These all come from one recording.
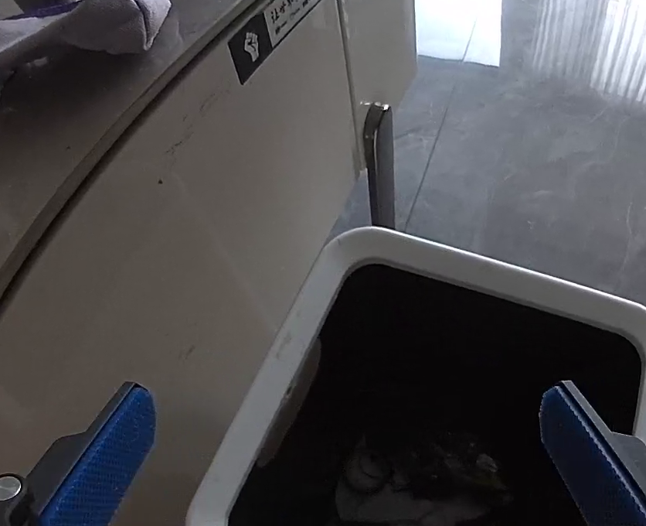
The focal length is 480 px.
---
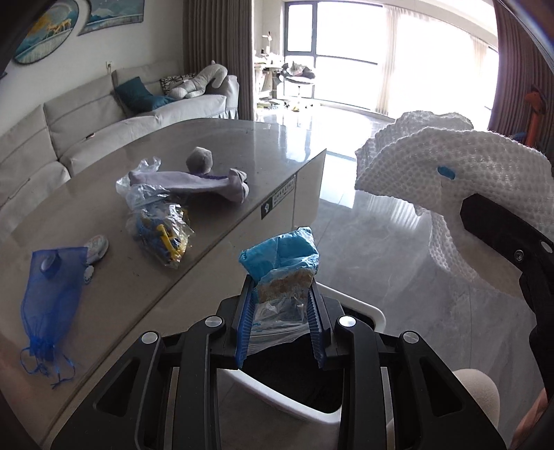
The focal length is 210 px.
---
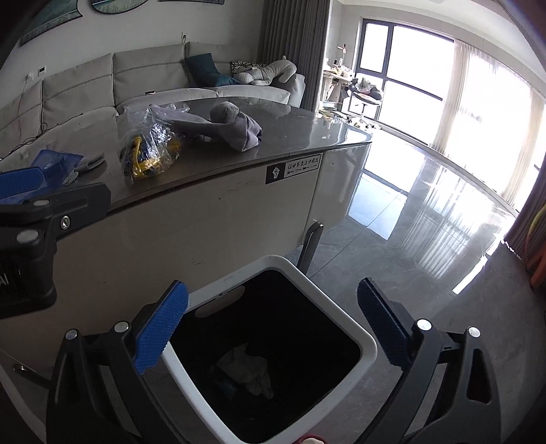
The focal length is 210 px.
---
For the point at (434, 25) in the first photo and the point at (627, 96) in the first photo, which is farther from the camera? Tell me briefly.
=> Farther: the point at (434, 25) in the first photo
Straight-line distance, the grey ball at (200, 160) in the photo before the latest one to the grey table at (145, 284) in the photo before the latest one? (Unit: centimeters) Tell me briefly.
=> Close to 23.9 cm.
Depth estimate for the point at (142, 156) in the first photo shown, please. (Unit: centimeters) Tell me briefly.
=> It's roughly 18.1 cm from the lens.
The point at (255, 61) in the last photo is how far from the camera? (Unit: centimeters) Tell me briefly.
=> Roughly 209.2 cm.
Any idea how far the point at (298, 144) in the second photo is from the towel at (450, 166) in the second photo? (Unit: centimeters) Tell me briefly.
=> I'd say 49.0 cm.
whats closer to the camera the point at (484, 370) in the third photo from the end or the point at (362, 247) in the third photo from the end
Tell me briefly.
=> It's the point at (362, 247) in the third photo from the end.
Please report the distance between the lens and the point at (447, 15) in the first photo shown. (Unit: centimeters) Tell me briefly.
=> Around 93.5 cm.
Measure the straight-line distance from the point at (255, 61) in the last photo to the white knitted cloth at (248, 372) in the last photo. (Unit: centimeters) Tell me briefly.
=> That's roughly 297.5 cm.
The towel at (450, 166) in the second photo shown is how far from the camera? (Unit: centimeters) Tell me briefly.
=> The camera is 6.0 cm from the towel at (450, 166) in the second photo shown.
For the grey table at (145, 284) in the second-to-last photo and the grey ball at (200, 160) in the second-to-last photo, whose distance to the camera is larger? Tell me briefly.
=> the grey ball
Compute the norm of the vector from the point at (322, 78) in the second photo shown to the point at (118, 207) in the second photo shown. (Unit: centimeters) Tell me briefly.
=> 396.5 cm
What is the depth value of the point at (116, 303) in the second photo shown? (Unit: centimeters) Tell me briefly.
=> Approximately 17.9 cm.
